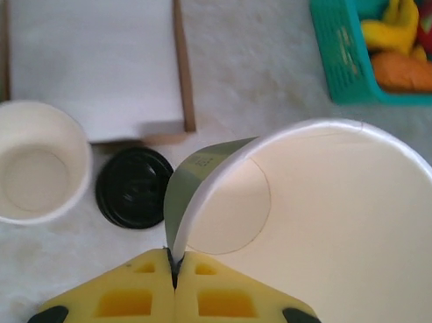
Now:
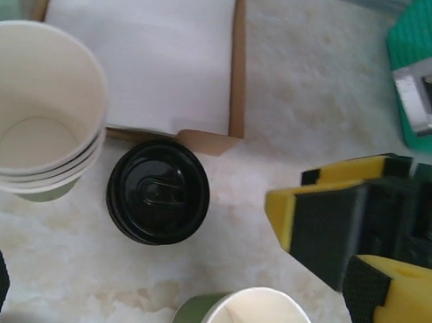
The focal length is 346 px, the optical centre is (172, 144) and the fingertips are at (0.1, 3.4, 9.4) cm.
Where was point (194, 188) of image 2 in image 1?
[164, 178]
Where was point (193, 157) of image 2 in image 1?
[159, 155]
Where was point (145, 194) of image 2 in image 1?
[127, 192]
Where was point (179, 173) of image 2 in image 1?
[150, 169]
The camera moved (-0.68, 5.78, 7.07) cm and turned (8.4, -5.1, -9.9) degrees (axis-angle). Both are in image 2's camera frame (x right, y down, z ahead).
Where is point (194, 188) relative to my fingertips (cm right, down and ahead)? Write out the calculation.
Match in image 1: (164, 178)
Lens distortion: small
Without the rotation = (164, 178) rotated by (-8.4, 5.1, 9.9) degrees = (185, 231)
Disparity in y = 231 − 188 = 43 px
Pixels from centre = 231 − 144 = 87 px
Depth = (focal length × move down − pixels from centre × move ahead) ÷ disparity = (346 × 5.78 − 87 × 7.07) ÷ 43 = (1999.88 − 615.09) ÷ 43 = 1384.79 ÷ 43 = 32.2 cm
Right of the camera = (x − centre x) × depth ÷ focal length = (194 − 172) × 32.2 ÷ 346 = 2.0 cm
Down from the camera = (y − centre y) × depth ÷ focal length = (188 − 144) × 32.2 ÷ 346 = 4.1 cm
Offset = (right, down, depth) − fingertips = (2.0, 4.1, 32.2) − (0.1, 3.4, 9.4) = (1.9, 0.7, 22.8) cm
If I closed now, would that point be between the fingertips? no
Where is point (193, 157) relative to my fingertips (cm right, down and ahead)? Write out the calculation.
Match in image 1: (159, 155)
Lens distortion: small
Without the rotation = (159, 155) rotated by (-8.4, 5.1, 9.9) degrees = (184, 206)
Disparity in y = 206 − 157 = 49 px
Pixels from centre = 206 − 144 = 62 px
Depth = (focal length × move down − pixels from centre × move ahead) ÷ disparity = (346 × 5.78 − 62 × 7.07) ÷ 49 = (1999.88 − 438.34) ÷ 49 = 1561.54 ÷ 49 = 31.9 cm
Right of the camera = (x − centre x) × depth ÷ focal length = (193 − 172) × 31.9 ÷ 346 = 1.9 cm
Down from the camera = (y − centre y) × depth ÷ focal length = (157 − 144) × 31.9 ÷ 346 = 1.2 cm
Offset = (right, down, depth) − fingertips = (1.9, 1.2, 31.9) − (0.1, 3.4, 9.4) = (1.8, -2.2, 22.5) cm
If I closed now, would that point be between the fingertips? no
